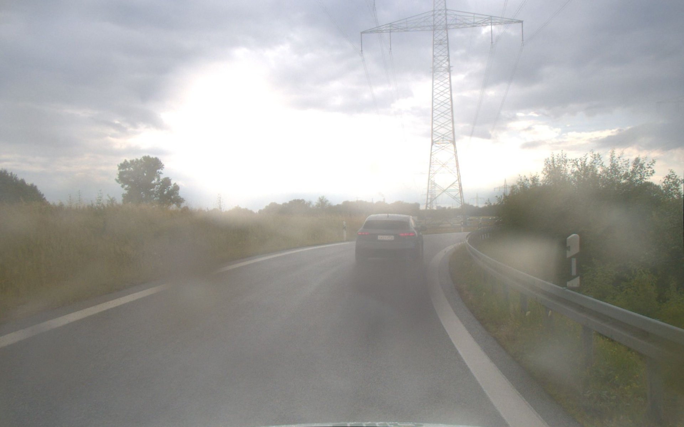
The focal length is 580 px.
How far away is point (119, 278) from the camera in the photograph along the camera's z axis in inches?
539

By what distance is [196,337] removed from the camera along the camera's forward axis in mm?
6909

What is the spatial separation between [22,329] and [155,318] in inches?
67.1

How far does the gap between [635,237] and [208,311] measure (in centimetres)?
1036

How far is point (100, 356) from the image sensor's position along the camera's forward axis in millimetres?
5990

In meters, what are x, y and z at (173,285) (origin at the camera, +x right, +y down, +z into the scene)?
(-3.45, 1.43, 11.40)

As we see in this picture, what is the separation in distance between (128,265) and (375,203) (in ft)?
27.8

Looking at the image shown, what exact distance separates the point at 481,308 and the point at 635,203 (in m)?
9.38

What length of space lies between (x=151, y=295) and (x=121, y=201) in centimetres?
2114

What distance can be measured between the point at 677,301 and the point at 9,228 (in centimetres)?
1608

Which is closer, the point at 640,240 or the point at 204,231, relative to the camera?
the point at 640,240

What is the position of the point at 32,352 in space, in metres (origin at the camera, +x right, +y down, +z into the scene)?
(-3.31, 1.43, 6.05)

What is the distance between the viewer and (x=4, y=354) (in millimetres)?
6010

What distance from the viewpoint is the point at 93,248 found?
688 inches

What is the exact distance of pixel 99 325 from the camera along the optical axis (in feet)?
24.7

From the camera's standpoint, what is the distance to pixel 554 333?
238 inches

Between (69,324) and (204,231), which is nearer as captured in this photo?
(69,324)

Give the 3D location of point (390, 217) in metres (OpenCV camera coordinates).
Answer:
(1.09, 0.18, 14.45)

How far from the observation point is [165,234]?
2470 cm

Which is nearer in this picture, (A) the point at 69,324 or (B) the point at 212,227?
(A) the point at 69,324

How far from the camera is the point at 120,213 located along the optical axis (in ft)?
80.6

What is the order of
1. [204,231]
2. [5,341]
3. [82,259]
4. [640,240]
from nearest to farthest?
1. [5,341]
2. [640,240]
3. [82,259]
4. [204,231]

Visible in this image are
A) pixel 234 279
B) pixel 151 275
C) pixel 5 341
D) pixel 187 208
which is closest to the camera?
pixel 5 341
